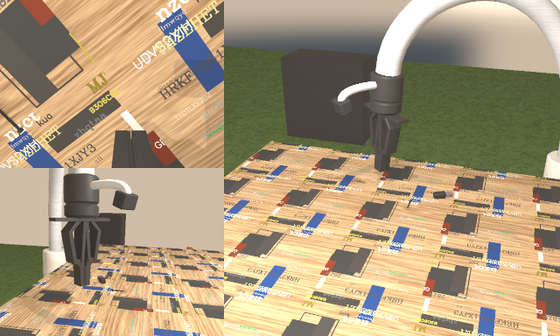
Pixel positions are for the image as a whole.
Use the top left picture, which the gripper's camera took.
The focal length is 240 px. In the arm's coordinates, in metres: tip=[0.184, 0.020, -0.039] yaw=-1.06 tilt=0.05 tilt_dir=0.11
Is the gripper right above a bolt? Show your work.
Bolt: at (11, 121)
Going straight down, the gripper lands at: (126, 120)
Error right in the image: about -0.094 m
Error up in the image: about 0.001 m
Image right, in the arm's axes = (cos(yaw), sin(yaw)) = (cos(-1.06), sin(-1.06)) = (0.489, -0.872)
Image up, in the arm's axes = (-sin(yaw), cos(yaw)) = (0.872, 0.489)
Move = error right * image right + error up * image up = -0.094 * (0.489, -0.872) + 0.001 * (0.872, 0.489) = (-0.045, 0.082) m
New position = tip + move = (0.184, 0.020) + (-0.045, 0.082) = (0.139, 0.102) m
Distance to move = sqrt((-0.045)^2 + 0.082^2) = 0.094 m
Lined up (within 0.02 m)? 0.094 >= 0.02, so no
